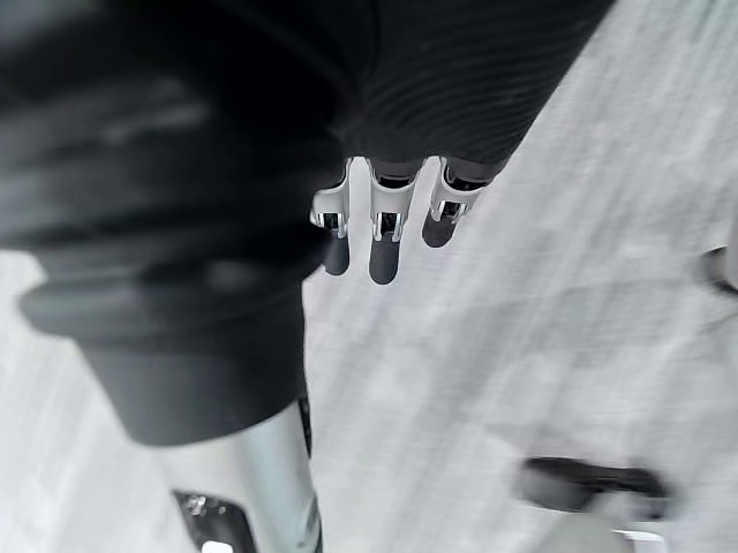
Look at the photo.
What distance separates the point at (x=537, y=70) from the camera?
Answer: That's 0.062 m.
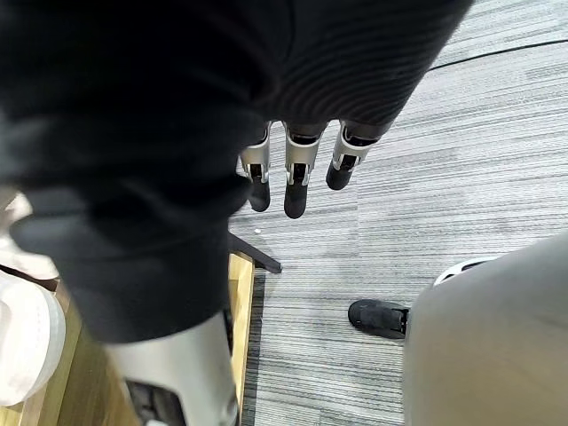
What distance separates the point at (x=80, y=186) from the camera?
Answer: That's 0.045 m.
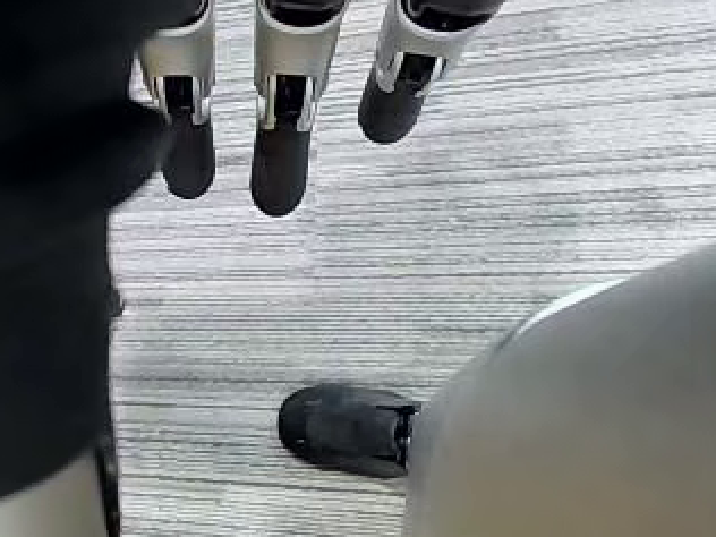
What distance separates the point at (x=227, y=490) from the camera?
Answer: That's 0.551 m.
